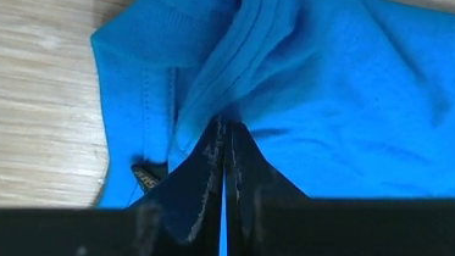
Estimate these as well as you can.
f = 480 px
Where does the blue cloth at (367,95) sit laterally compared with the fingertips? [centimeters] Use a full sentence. The arm's lateral step to align the jaws with the blue cloth at (367,95) is 4.6 cm to the right.
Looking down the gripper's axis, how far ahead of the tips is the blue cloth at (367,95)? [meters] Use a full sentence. The fingertips would draw even with the blue cloth at (367,95) after a forward move of 0.012 m.
